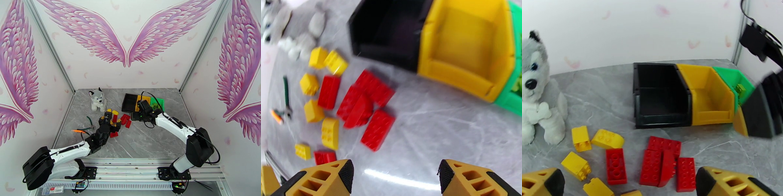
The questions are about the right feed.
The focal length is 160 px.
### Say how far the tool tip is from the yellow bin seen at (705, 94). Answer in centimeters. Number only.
41.9

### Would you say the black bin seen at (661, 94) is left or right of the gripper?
right

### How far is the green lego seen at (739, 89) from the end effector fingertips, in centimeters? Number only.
44.4

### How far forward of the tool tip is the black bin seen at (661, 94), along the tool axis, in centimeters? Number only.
33.3

